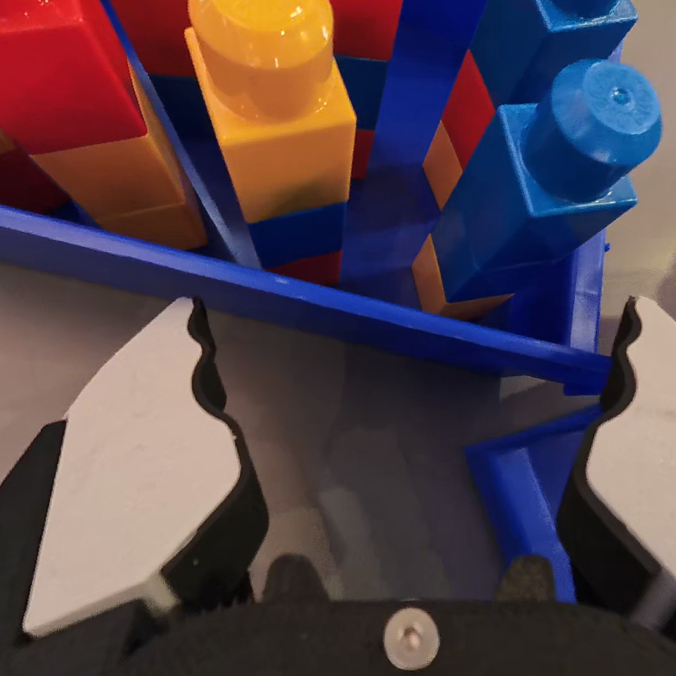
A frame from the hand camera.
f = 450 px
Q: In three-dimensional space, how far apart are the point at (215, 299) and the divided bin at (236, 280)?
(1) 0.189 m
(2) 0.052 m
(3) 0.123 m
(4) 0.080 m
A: 2
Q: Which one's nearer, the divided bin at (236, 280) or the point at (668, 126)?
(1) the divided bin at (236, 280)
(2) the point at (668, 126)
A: 1
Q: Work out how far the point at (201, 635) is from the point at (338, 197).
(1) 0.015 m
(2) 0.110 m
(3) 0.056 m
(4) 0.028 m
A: 2
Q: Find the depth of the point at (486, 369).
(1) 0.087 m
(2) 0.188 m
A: 2
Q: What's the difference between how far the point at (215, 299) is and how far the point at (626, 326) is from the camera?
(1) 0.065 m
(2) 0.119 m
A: 1
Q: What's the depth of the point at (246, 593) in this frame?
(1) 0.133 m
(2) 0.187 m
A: 2
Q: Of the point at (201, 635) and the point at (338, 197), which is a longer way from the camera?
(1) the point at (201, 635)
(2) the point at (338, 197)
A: 2
